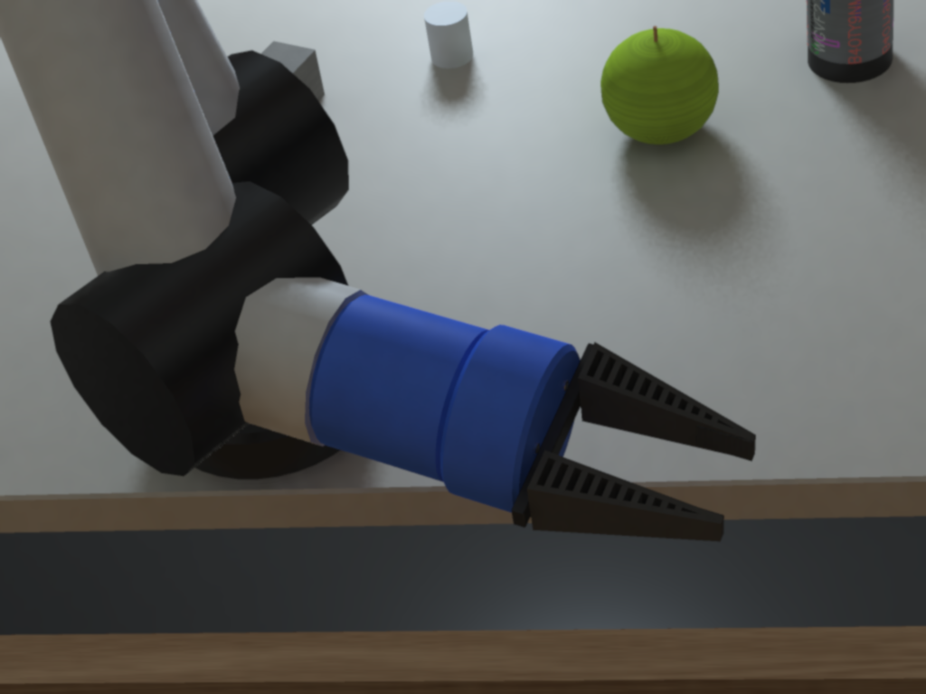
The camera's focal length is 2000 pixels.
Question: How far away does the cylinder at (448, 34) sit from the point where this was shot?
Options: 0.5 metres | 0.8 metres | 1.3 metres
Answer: 1.3 metres

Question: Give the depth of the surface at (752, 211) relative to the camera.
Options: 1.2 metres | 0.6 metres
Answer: 1.2 metres

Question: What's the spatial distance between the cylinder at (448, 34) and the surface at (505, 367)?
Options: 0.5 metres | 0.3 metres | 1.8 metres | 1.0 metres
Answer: 0.5 metres

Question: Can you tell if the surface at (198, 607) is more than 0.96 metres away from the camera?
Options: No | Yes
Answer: Yes

